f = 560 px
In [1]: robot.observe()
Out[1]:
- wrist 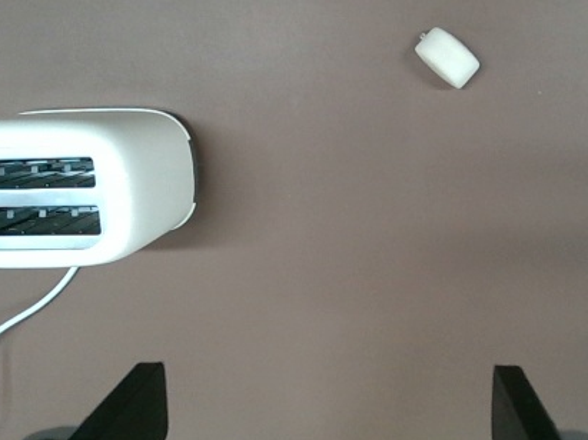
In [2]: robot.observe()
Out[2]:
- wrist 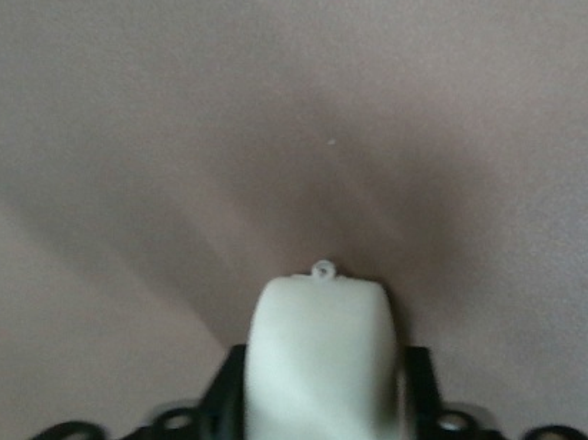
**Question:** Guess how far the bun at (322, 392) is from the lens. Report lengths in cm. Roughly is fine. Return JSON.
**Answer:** {"result_cm": 14}

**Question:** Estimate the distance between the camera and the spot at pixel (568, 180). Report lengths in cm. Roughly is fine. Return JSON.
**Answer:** {"result_cm": 13}

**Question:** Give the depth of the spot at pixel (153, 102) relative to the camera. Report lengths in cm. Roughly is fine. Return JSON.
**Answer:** {"result_cm": 15}

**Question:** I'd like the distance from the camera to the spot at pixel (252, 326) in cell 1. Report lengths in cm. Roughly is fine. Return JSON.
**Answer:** {"result_cm": 67}

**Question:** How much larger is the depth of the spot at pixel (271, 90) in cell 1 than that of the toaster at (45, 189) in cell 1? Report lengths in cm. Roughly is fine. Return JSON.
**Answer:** {"result_cm": 10}

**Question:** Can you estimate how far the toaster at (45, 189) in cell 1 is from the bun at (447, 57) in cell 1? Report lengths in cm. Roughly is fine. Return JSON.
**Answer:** {"result_cm": 39}

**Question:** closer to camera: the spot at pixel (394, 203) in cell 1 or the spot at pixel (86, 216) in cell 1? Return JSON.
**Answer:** {"result": "spot at pixel (86, 216) in cell 1"}

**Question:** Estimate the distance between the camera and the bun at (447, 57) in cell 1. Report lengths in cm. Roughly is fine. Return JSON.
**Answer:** {"result_cm": 53}

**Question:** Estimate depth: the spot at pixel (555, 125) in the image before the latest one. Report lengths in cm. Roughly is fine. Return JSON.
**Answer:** {"result_cm": 56}

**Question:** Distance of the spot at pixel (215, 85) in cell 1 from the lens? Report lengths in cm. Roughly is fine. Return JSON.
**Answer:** {"result_cm": 61}

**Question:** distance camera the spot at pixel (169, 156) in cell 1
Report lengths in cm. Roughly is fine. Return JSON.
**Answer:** {"result_cm": 56}

